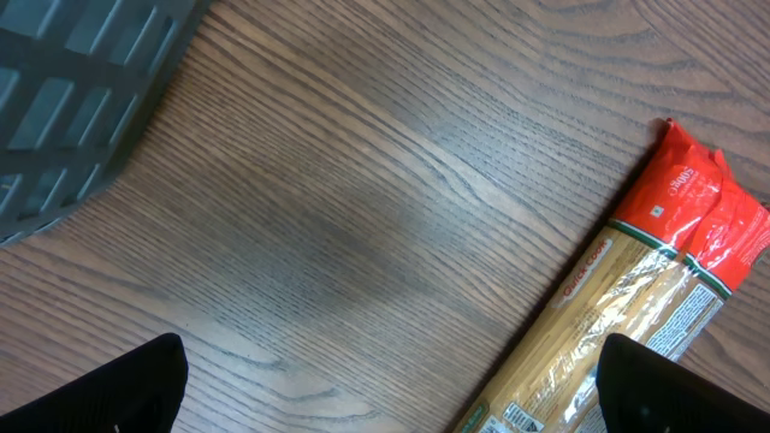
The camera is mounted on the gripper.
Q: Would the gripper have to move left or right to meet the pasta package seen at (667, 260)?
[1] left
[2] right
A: 2
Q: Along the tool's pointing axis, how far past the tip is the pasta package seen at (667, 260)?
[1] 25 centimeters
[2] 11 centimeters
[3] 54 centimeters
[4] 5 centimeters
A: 2
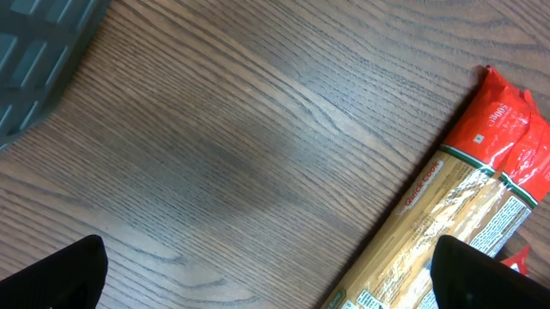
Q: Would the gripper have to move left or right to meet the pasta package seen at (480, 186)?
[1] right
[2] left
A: 1
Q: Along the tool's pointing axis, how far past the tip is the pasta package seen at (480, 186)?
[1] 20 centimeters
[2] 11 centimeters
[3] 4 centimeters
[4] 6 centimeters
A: 2
